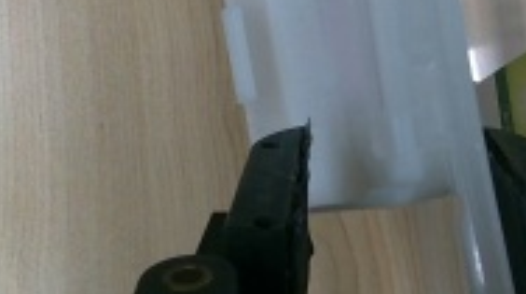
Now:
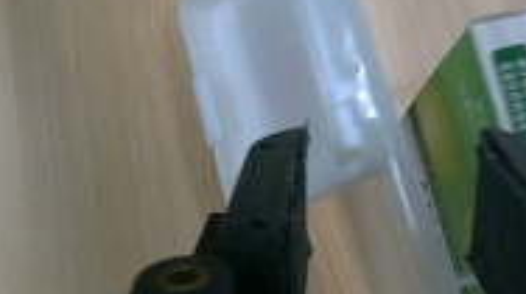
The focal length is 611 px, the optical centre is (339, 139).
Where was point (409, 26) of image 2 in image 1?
out of view
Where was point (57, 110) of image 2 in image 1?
[56, 15]
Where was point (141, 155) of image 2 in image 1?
[153, 81]
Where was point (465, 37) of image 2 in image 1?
out of view
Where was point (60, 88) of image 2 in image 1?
out of view
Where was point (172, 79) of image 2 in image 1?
out of view
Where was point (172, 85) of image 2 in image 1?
out of view
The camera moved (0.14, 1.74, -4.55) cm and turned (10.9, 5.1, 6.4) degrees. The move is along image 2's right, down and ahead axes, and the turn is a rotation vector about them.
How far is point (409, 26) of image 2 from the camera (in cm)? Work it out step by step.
Same point in image 1: out of view, so can't triangulate
Depth by eye ≈ 23.6 cm
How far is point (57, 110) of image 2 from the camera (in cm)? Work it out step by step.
Same point in image 1: (56, 15)
Lens distortion: small
Without the rotation = (56, 15) rotated by (-10.9, -5.1, -6.4) degrees = (-14, 166)
Shift in x = -14 − 57 = -71 px
Pixels from centre = -14 − 339 = -353 px
Depth = (focal length × move right − pixels from centre × move ahead) / shift = (611 × 0.14 − (-353) × (-4.55)) / (-71) = (85.54 − 1606.15) / (-71) = -1520.61 / (-71) = 21.4 cm
